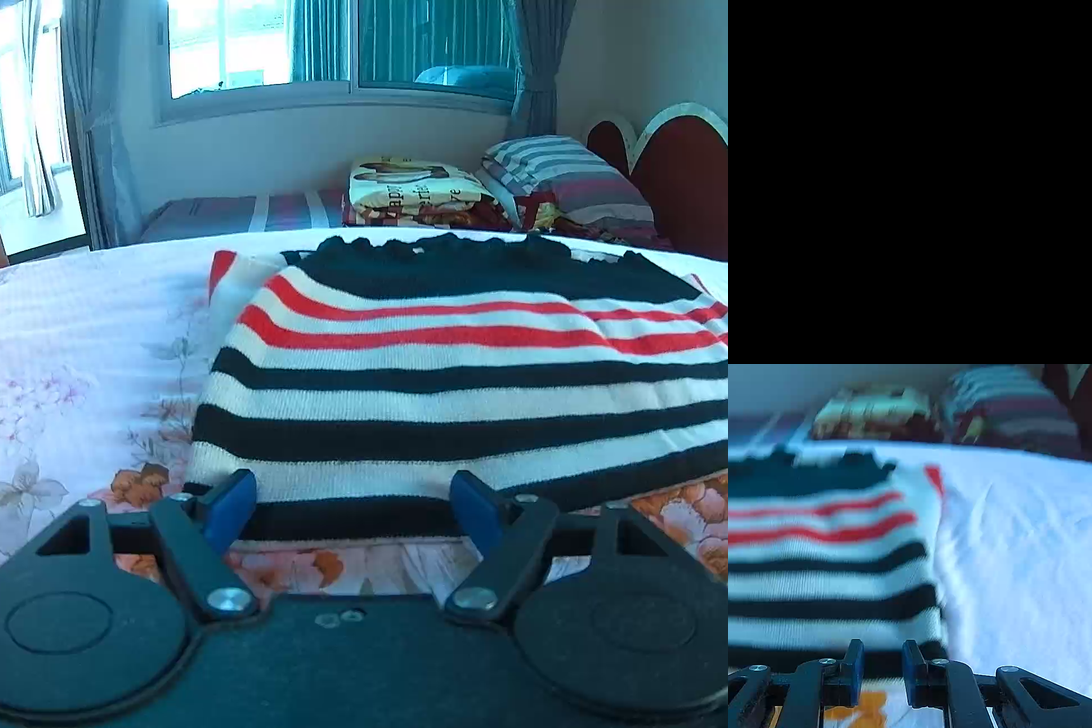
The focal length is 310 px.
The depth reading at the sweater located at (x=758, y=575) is 7.5 in.
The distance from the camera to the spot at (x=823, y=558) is 8.1 in.
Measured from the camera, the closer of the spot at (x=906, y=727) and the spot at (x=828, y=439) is the spot at (x=906, y=727).
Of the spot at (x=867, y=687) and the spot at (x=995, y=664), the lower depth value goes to the spot at (x=867, y=687).
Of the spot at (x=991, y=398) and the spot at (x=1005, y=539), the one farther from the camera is the spot at (x=991, y=398).
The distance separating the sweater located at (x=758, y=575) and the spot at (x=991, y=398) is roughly 47.2 in.
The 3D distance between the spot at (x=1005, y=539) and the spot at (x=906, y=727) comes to 6.7 in.
